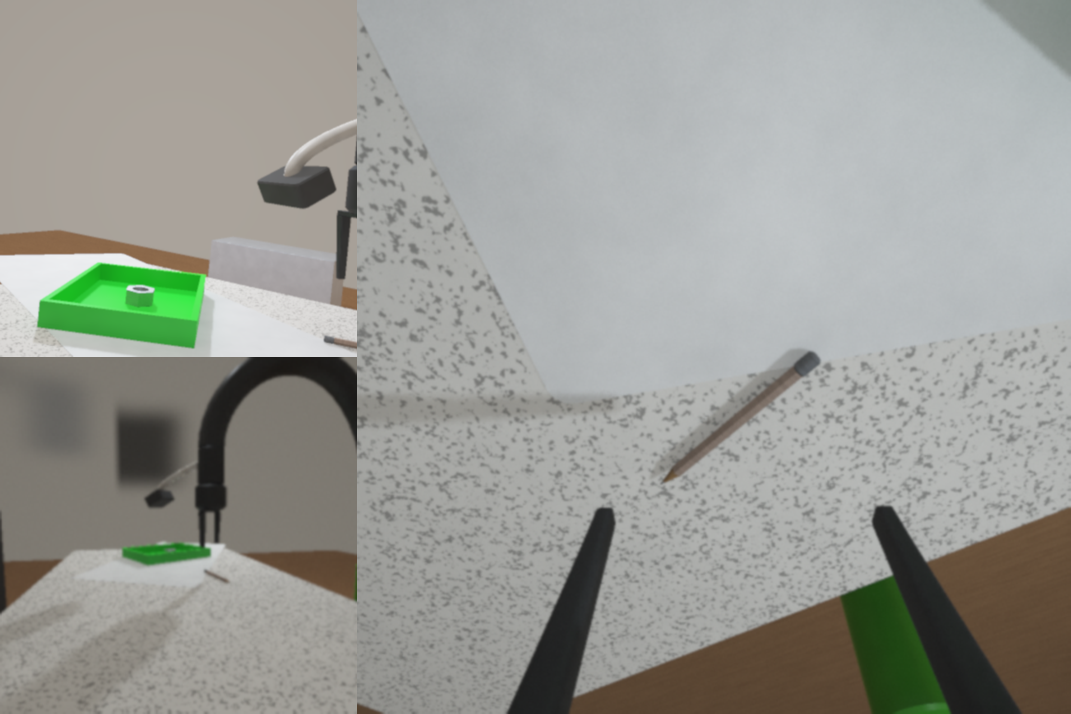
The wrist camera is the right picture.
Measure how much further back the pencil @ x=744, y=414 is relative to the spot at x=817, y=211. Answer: 1.5 in
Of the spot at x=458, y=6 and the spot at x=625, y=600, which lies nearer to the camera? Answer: The spot at x=458, y=6
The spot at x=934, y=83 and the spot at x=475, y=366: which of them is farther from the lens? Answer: The spot at x=475, y=366
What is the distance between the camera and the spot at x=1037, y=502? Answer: 8.6 in
